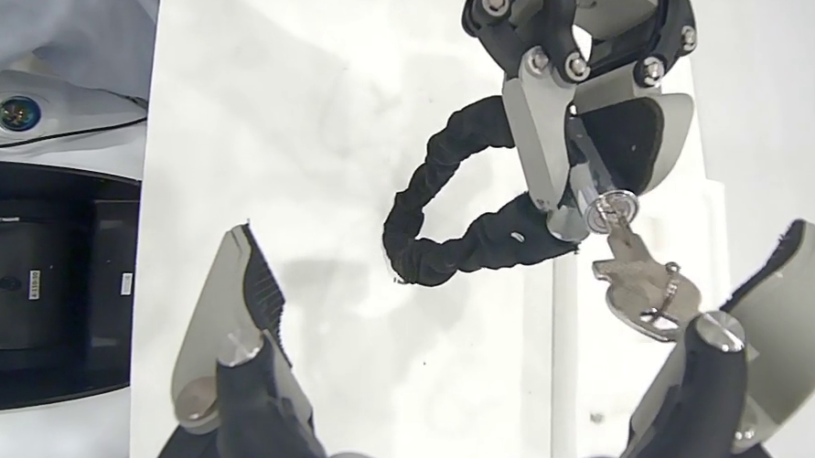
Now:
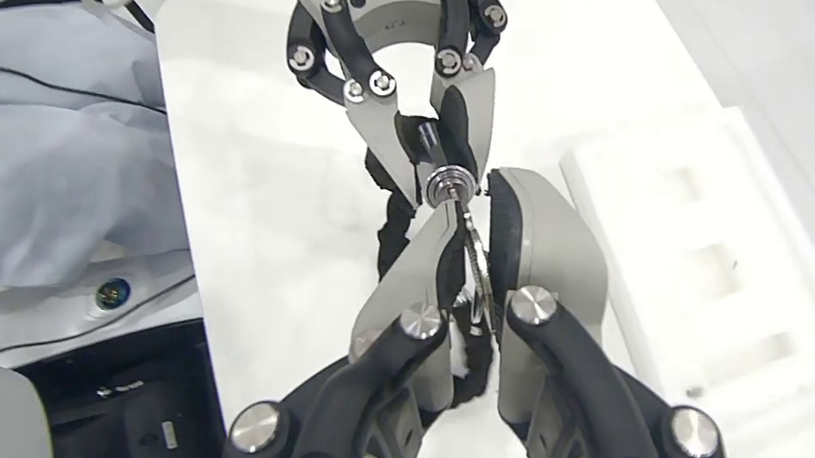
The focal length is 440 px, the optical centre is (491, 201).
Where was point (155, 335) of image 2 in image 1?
[54, 176]
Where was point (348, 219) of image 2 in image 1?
[338, 147]
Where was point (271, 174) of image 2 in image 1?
[266, 62]
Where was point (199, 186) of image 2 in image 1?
[180, 44]
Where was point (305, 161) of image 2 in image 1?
[308, 64]
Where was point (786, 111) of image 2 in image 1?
[728, 182]
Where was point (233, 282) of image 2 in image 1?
[188, 165]
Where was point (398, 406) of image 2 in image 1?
on the gripper
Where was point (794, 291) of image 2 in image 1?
hidden
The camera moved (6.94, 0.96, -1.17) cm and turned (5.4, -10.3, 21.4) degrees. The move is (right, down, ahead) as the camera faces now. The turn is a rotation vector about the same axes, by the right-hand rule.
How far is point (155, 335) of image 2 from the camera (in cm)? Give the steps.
Match in image 1: (54, 176)
Lens distortion: too large to triangulate
Depth by eye ≈ 63.7 cm
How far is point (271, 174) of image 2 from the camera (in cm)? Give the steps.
Match in image 1: (266, 62)
Lens distortion: small
With the camera's turn undone = (266, 62) rotated by (-5.4, 10.3, -21.4) degrees = (336, 183)
Shift in x = 336 − 271 = 65 px
Pixels from centre = 336 − 491 = -155 px
Depth = (focal length × move right − pixels from centre × move ahead) ÷ shift = (440 × 6.94 − (-155) × (-1.17)) ÷ 65 = (3053.6 − 181.35) ÷ 65 = 2872.25 ÷ 65 = 44.2 cm
